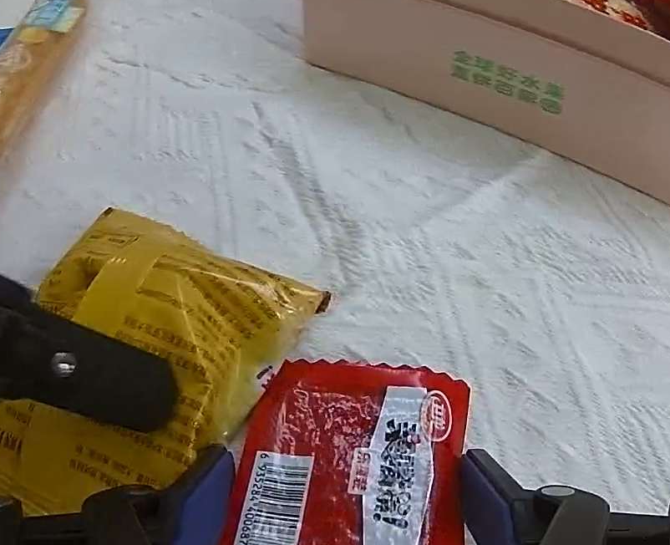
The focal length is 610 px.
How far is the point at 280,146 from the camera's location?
24.8 centimetres

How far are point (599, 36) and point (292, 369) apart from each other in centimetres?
16.4

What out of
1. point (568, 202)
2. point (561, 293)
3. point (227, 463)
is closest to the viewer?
point (227, 463)

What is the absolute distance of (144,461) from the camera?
5.63 inches

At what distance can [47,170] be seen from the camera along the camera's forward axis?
241 millimetres

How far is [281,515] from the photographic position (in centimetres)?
12.6

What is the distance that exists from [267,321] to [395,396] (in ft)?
0.14

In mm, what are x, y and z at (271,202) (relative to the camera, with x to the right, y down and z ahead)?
(-23, -26, 227)

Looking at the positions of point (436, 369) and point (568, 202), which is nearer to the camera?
point (436, 369)

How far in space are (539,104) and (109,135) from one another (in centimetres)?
18.2

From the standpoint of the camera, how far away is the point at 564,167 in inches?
9.63

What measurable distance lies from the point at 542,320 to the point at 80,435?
0.14 m

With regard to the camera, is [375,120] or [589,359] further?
[375,120]

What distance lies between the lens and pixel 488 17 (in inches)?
8.91

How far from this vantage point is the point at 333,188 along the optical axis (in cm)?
23.1

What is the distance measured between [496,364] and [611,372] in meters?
0.04

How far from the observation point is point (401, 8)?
243 mm

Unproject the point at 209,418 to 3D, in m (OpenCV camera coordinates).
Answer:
(-0.031, 0.036, 0.150)

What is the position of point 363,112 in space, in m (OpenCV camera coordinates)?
(0.012, -0.070, 0.265)

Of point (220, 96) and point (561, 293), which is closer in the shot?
point (561, 293)

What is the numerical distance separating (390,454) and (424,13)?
182 millimetres

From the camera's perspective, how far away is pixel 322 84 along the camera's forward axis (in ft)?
0.92

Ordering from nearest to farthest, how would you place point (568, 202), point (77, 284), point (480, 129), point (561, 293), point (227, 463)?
point (227, 463), point (77, 284), point (561, 293), point (568, 202), point (480, 129)
